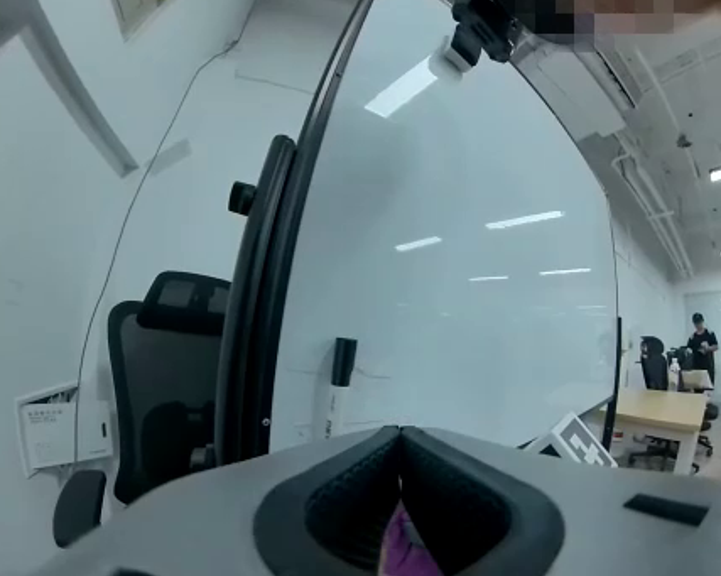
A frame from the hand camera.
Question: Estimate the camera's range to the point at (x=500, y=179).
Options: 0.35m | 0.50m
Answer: 0.35m

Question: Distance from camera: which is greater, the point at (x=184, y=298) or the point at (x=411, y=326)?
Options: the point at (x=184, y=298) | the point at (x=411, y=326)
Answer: the point at (x=184, y=298)

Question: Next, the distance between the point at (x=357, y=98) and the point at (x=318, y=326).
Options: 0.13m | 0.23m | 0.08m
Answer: 0.23m

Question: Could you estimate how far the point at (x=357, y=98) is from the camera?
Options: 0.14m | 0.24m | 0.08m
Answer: 0.24m

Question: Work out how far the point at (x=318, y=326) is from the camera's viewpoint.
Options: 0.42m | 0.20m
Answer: 0.20m

